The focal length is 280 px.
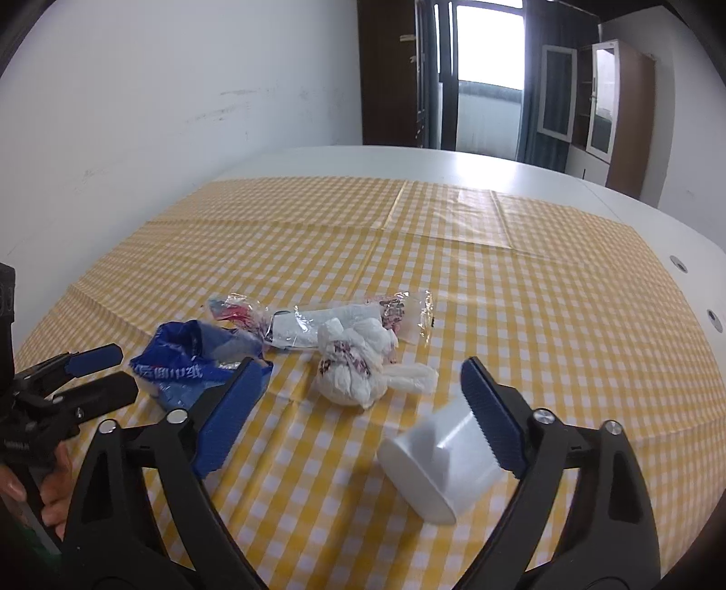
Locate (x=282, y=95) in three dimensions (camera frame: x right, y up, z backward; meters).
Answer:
(-0.353, 0.872, -1.003)

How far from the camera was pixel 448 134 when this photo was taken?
8.971 feet

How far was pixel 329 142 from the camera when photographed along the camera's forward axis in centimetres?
156.0

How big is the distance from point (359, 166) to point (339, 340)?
0.605m

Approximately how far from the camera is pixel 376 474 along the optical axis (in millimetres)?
156

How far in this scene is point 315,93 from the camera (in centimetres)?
125.1

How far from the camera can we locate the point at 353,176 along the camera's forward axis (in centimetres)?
61.6

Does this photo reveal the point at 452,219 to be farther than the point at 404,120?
No

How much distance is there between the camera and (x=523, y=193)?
533 mm

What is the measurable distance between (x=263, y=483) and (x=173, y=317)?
0.225 metres

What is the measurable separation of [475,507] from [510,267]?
0.284 metres

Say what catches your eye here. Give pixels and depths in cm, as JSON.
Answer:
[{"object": "white desk", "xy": [522, 175], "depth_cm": 65.4}, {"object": "white plastic cup", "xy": [438, 468], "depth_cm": 10.5}]

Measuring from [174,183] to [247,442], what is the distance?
2.581 feet

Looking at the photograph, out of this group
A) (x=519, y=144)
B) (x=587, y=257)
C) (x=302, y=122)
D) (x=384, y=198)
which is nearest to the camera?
(x=587, y=257)

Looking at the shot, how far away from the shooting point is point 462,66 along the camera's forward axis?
2.321 m

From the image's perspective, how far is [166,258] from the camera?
388 mm

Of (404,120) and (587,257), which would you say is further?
(404,120)

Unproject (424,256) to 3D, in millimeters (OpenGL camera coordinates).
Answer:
(82, 41, -348)
